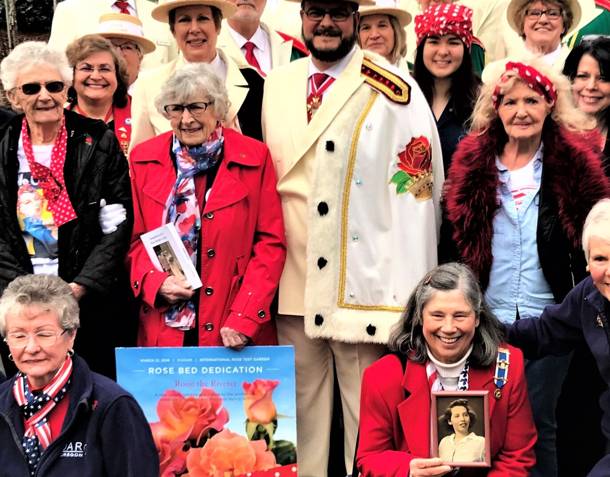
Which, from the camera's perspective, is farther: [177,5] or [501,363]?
[177,5]

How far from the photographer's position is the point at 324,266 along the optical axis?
4517 millimetres

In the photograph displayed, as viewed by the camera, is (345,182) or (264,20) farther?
(264,20)

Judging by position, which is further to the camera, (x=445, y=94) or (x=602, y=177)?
(x=445, y=94)

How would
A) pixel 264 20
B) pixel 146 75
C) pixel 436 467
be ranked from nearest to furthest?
pixel 436 467, pixel 146 75, pixel 264 20

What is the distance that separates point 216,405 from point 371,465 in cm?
89

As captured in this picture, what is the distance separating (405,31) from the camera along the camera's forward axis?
17.4ft

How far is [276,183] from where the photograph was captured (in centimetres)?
467

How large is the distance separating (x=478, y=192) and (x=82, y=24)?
3378mm

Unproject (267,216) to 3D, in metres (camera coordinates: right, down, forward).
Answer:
(-0.16, -0.10, 4.52)

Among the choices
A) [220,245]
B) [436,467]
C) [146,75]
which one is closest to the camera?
[436,467]

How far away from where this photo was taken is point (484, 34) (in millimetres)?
6416

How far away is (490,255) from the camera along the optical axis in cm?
428

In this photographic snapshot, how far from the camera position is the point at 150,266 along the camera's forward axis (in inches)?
174

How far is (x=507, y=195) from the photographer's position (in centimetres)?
430

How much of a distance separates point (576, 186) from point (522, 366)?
84 cm

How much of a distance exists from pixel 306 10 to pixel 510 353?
1846 mm

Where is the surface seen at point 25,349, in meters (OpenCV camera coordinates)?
(-0.99, 0.40, 3.65)

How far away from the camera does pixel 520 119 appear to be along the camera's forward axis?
422 cm

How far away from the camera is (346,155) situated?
450 cm

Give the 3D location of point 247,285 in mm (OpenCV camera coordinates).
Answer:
(-254, 209, 4446)

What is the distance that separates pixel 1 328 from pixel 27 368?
7.2 inches

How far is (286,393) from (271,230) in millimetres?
735
